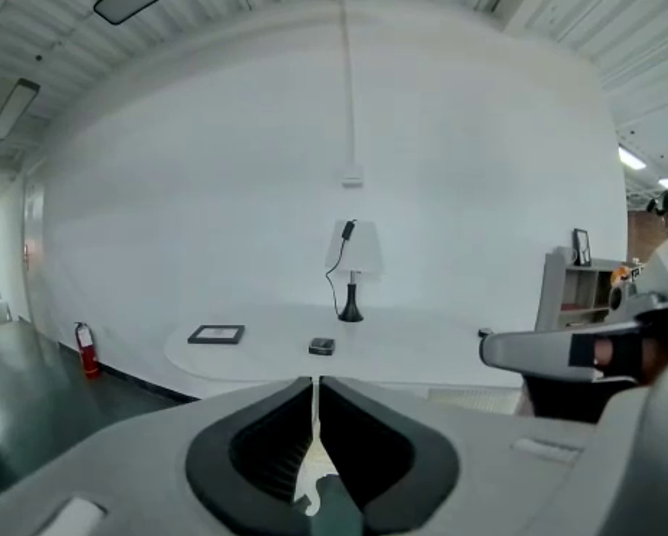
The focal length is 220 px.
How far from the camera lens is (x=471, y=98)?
84.2cm

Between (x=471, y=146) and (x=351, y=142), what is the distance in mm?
571

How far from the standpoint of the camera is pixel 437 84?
2.777 ft

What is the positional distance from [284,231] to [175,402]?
136.5 cm

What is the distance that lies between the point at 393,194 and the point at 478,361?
2.363 ft

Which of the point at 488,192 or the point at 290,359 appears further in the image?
the point at 488,192

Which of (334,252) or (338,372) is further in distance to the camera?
(334,252)

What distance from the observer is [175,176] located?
3.207 feet

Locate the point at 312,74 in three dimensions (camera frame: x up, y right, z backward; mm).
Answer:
(968, -97, -880)

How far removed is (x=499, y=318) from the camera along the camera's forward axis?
942 mm

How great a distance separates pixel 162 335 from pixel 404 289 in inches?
55.19

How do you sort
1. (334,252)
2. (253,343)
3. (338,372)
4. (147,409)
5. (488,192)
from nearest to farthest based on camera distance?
(338,372) → (253,343) → (334,252) → (488,192) → (147,409)

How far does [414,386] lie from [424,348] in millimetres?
178

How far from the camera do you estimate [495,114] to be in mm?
840

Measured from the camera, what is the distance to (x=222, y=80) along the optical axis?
906 millimetres

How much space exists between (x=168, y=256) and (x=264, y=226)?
61.2 centimetres

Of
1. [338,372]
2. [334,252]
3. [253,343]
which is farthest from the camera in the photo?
[334,252]

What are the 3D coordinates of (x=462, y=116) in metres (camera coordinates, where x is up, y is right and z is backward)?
(0.732, 0.627, -0.857)

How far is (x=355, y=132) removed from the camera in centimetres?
90.2

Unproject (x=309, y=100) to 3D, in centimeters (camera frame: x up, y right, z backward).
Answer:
(80.6, -10.9, -89.7)

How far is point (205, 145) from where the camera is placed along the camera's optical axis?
95.1 centimetres

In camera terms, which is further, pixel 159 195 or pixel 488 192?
pixel 159 195

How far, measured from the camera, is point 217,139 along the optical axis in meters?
0.943
